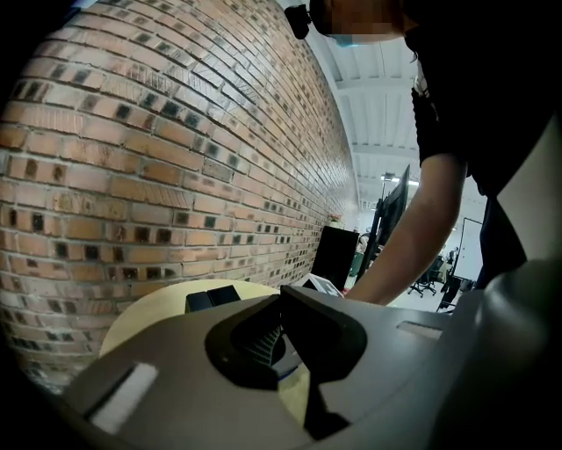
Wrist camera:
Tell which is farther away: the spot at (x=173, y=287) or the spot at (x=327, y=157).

spot at (x=327, y=157)

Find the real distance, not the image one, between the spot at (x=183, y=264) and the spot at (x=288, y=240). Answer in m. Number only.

0.682

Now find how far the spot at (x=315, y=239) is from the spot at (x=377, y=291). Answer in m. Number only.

1.329

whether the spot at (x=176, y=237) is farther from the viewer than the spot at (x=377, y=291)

Yes

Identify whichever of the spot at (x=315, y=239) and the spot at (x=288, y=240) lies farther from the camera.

spot at (x=315, y=239)

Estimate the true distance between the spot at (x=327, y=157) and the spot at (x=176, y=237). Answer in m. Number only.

1.384

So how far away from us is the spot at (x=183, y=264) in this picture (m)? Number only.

0.391

